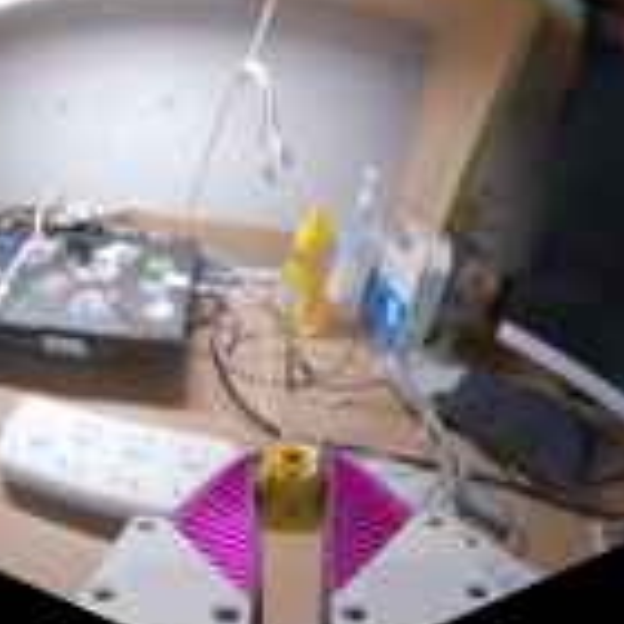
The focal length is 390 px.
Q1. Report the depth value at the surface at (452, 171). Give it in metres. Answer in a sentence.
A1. The surface at (452, 171) sits 0.425 m from the camera.

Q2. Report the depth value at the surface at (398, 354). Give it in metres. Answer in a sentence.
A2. The surface at (398, 354) sits 0.471 m from the camera.

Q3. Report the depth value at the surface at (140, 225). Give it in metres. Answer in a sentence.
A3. The surface at (140, 225) sits 0.535 m from the camera.

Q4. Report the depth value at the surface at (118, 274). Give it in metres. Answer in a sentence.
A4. The surface at (118, 274) sits 0.387 m from the camera.

